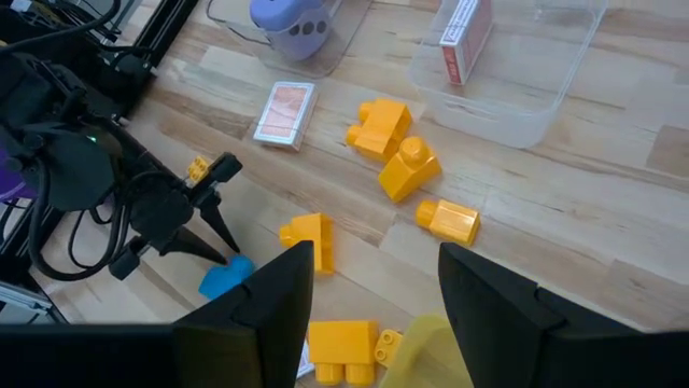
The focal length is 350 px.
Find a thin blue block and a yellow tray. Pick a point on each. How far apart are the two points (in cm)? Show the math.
Thin blue block: at (223, 278), depth ≈ 40.8 cm
Yellow tray: at (429, 365), depth ≈ 32.7 cm
Offset across the image ≈ 22.9 cm
Depth offset = 40.8 - 32.7 = 8.1 cm
Distance = sqrt(offset across the image^2 + depth offset^2) = sqrt(22.9^2 + 8.1^2) = 24.3 cm
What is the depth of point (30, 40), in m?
0.428
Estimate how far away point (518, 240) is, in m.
0.332
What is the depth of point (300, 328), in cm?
8.8
